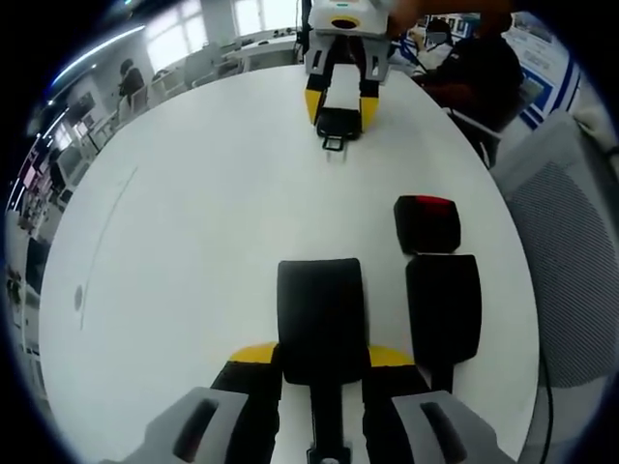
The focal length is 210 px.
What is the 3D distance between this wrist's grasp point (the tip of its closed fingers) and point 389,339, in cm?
4.7

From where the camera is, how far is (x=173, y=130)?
0.285 metres

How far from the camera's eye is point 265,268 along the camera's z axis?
0.501 feet

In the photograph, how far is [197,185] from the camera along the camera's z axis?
0.651 feet

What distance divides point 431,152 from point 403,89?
0.884 ft

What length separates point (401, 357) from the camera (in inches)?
3.28

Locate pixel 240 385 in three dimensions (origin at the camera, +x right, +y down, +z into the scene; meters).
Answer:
(-0.030, 0.053, 0.062)

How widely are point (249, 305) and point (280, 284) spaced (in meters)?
0.046

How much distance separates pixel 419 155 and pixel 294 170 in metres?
0.153

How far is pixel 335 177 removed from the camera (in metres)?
0.193

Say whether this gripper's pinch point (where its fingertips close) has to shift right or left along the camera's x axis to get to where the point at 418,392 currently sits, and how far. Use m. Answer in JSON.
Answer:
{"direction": "right", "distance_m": 0.033}

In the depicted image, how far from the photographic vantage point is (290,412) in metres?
0.106

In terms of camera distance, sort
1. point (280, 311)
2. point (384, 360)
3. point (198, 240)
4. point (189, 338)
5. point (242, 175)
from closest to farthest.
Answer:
1. point (384, 360)
2. point (280, 311)
3. point (189, 338)
4. point (198, 240)
5. point (242, 175)

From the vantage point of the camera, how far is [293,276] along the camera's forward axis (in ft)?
0.367

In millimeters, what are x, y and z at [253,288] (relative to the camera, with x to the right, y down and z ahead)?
(-48, 30, 146)

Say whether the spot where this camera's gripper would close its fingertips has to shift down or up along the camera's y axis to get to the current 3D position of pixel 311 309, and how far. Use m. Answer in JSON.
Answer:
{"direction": "up", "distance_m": 0.026}

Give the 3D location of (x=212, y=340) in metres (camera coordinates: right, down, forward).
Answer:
(-0.079, 0.069, 0.127)

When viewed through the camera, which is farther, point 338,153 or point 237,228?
point 338,153

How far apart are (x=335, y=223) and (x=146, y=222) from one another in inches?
8.57

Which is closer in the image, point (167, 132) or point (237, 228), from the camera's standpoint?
point (237, 228)

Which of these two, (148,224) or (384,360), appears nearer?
(384,360)

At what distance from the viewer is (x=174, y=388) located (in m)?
0.105

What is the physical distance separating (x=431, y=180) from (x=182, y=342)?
0.936 feet

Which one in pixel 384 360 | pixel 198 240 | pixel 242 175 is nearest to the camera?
pixel 384 360

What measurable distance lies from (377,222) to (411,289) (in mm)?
68

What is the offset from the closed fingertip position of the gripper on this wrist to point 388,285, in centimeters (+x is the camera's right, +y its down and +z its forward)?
(4.8, -3.0, 2.9)

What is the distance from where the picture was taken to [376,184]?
189 millimetres
